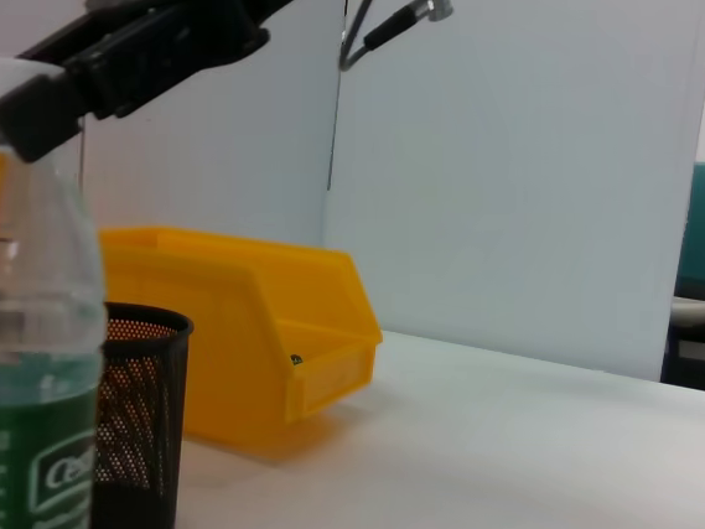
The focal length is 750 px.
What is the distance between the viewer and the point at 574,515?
437 millimetres

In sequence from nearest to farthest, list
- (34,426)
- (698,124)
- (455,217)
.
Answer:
1. (34,426)
2. (698,124)
3. (455,217)

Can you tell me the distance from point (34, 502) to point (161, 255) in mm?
285

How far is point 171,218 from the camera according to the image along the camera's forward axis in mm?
667

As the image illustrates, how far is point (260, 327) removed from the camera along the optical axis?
1.492 feet

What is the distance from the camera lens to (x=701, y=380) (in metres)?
2.331

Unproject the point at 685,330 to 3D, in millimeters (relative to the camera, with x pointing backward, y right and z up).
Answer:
(-1640, 716, -142)

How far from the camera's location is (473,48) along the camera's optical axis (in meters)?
0.843

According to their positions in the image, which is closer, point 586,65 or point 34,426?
point 34,426

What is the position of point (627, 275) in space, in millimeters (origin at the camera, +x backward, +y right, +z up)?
(-807, 291, -12)

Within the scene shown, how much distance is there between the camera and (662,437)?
601 mm

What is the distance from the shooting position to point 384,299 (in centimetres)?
91.4

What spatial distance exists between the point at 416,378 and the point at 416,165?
0.932 ft

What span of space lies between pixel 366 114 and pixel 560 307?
31.7cm

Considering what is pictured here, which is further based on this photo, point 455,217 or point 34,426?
point 455,217

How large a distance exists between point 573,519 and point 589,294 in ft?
1.402

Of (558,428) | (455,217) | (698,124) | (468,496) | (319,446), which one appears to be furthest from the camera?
(455,217)

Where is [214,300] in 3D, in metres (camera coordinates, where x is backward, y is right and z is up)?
(-0.467, -0.085, -0.022)

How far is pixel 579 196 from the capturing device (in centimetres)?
81.7

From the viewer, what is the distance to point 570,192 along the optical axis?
820mm

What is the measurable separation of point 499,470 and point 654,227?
1.331ft

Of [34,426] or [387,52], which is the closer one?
[34,426]

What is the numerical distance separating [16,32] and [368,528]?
1.253 ft
